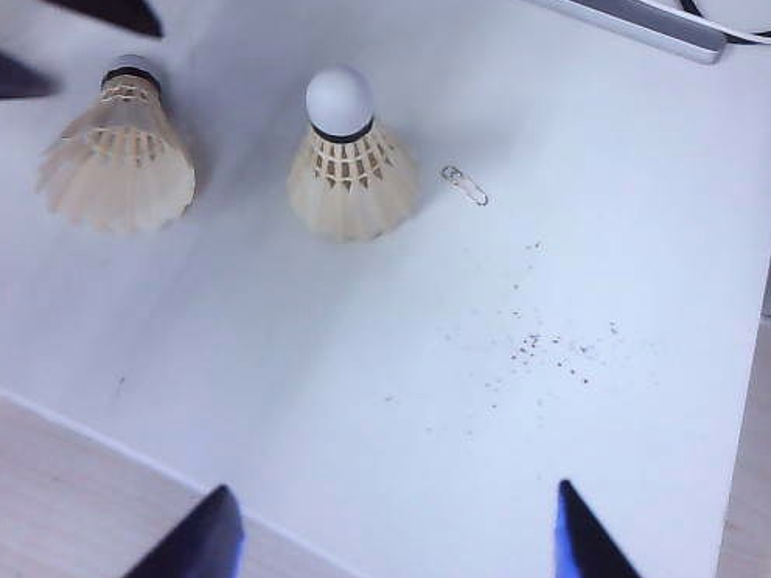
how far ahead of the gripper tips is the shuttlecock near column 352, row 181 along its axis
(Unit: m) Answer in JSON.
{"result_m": 0.205}
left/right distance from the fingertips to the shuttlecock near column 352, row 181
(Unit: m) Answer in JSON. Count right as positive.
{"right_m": -0.046}
